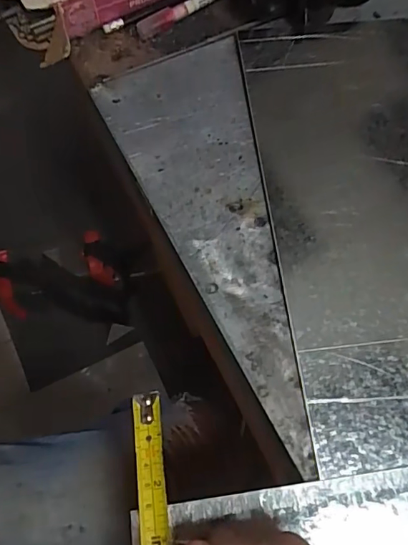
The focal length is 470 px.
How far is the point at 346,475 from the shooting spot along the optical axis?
0.254 metres

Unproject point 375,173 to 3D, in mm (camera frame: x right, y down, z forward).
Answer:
(123, -71, 332)

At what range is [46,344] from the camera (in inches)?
37.81

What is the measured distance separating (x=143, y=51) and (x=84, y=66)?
52 millimetres

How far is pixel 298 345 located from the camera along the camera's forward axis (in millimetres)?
285

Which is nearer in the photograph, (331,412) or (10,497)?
(331,412)

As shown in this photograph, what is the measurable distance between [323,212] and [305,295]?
0.063 m

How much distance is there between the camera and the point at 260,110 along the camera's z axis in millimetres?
357

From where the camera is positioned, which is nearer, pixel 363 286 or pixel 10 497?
pixel 363 286

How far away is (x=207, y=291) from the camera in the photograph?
302mm

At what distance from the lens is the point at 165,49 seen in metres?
0.396

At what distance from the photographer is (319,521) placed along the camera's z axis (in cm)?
24.7

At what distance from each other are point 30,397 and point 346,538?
804 mm

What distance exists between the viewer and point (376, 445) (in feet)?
0.856

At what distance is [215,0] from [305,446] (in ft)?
1.220

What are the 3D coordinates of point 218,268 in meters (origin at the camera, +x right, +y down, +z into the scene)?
(0.010, -0.002, 0.306)

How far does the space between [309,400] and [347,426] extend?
0.081 feet

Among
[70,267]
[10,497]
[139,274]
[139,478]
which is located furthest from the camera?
[139,274]

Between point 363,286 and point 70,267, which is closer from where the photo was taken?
point 363,286

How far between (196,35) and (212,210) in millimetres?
175

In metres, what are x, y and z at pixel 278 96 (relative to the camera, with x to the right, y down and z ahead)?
(0.058, -0.137, 0.361)

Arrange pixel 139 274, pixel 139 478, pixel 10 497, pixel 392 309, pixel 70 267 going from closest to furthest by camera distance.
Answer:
pixel 139 478
pixel 392 309
pixel 10 497
pixel 70 267
pixel 139 274

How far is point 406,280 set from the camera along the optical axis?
301 millimetres
